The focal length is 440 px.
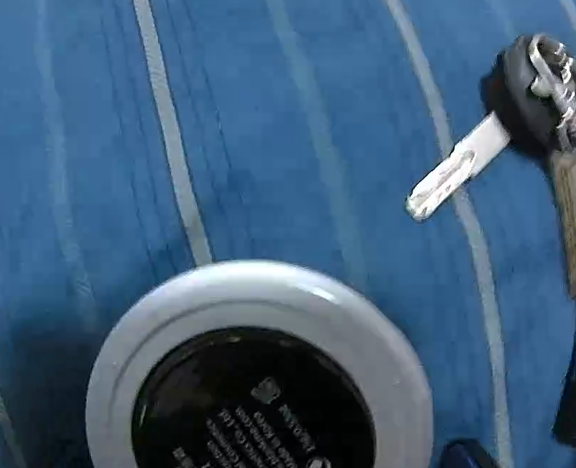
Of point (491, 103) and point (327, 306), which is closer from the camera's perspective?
point (327, 306)

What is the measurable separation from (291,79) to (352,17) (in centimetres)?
2.4

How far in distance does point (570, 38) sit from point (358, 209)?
0.087 meters

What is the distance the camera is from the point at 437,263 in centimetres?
9.3

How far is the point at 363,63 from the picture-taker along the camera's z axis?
0.099 m

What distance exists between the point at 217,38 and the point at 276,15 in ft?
0.051

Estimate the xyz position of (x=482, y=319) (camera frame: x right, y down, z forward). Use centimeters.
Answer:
(4.4, 1.8, 9.2)

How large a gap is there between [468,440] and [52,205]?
0.113 meters

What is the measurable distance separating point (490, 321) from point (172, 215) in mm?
75

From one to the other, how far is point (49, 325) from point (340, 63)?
0.303 feet

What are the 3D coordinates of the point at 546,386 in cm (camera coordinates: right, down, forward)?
(6.4, 3.4, 9.0)

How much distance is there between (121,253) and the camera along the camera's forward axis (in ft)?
0.308

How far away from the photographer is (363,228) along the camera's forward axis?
0.094m

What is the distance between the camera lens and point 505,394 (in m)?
0.090

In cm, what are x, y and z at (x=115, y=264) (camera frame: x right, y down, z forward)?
(-3.8, 0.6, 9.4)

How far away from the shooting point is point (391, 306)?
3.64 inches

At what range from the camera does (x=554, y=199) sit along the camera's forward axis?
95 mm

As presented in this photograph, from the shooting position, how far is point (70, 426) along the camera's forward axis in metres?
0.089

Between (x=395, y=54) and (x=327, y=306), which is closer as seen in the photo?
(x=327, y=306)

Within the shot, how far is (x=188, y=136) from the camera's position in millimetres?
97
